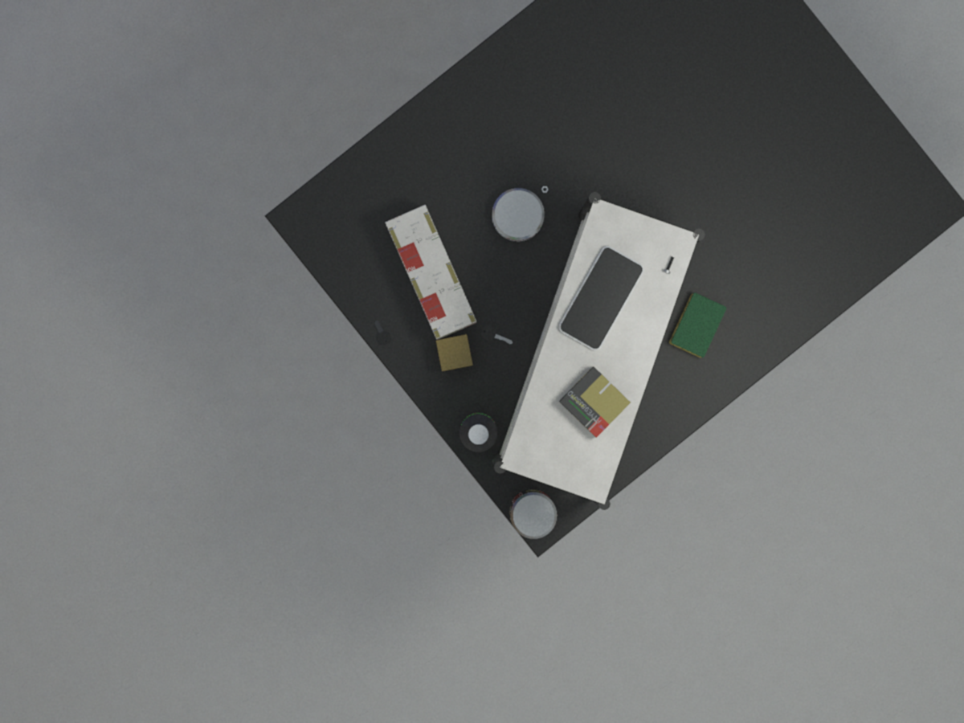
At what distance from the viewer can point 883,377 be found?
4.106 meters

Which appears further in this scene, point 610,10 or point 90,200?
point 90,200

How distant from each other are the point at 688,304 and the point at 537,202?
0.972 ft

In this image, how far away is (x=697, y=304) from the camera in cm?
327.1

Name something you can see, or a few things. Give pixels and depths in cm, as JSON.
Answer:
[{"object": "can", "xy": [518, 214], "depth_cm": 327.4}, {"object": "box", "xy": [430, 272], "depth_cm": 323.5}]

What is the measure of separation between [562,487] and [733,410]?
1.178 m

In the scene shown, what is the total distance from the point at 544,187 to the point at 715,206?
284 mm

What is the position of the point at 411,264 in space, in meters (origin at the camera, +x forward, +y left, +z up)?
(3.235, 0.113, 0.156)

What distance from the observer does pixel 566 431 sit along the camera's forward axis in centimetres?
299.9

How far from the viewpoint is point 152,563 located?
4.096 m

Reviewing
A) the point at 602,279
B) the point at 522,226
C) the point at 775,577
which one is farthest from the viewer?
the point at 775,577

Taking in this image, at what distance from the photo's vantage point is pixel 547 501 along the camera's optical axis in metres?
3.194

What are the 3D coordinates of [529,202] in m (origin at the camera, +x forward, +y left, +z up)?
(3.274, -0.078, 0.260)

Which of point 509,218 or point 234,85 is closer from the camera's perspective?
point 509,218

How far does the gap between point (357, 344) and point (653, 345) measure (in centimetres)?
121.5

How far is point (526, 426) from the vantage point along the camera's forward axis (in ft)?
9.837

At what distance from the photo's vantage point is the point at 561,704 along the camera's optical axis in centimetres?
409.7

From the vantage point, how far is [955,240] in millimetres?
4110
